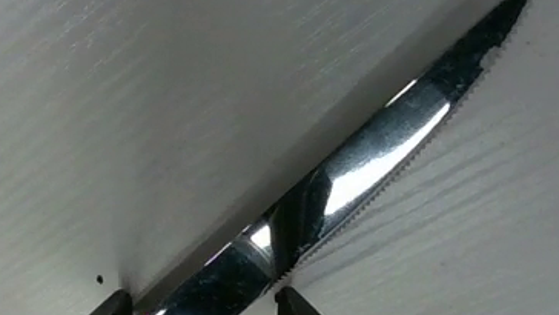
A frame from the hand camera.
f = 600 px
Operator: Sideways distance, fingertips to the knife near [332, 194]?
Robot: Right 2.7 centimeters.
